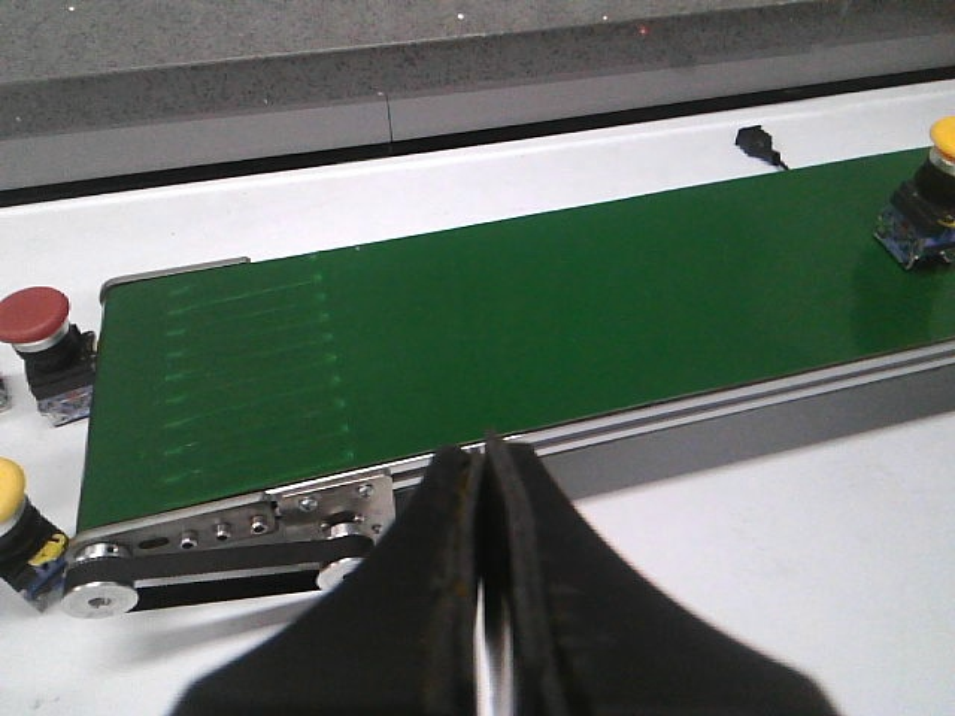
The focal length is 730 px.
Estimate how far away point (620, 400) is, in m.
0.344
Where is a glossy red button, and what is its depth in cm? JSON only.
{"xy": [35, 312], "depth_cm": 37.7}
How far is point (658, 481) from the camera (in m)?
0.393
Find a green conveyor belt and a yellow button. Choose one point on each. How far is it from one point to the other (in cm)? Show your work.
Green conveyor belt: pixel (266, 373), depth ≈ 35.6 cm
Yellow button: pixel (11, 473), depth ≈ 31.3 cm
Offset in the image plane ≈ 10.3 cm
Depth offset = 35.6 − 31.3 = 4.3 cm
Distance = √(offset in the image plane² + depth offset²) = √(10.3² + 4.3²) = 11.2 cm
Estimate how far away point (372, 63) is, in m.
0.537
